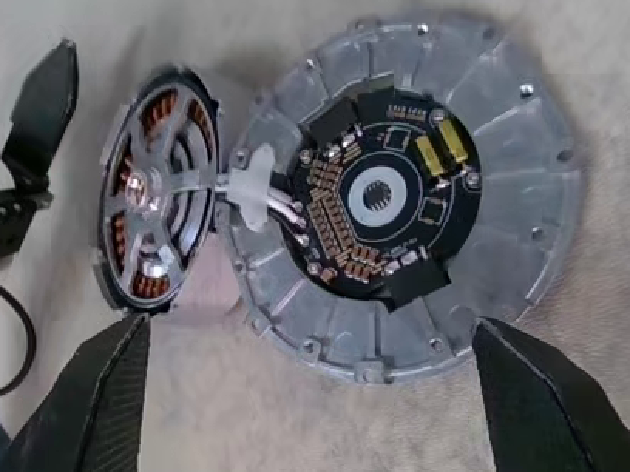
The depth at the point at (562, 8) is 14 centimetres.
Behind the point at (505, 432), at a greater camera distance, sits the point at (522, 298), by 4 centimetres.
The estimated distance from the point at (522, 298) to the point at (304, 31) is 11 centimetres.
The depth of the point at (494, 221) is 14 centimetres.
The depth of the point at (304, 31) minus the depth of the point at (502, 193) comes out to 6 centimetres.
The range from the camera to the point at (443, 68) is 15 centimetres.
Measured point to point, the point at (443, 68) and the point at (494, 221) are 4 centimetres apart.
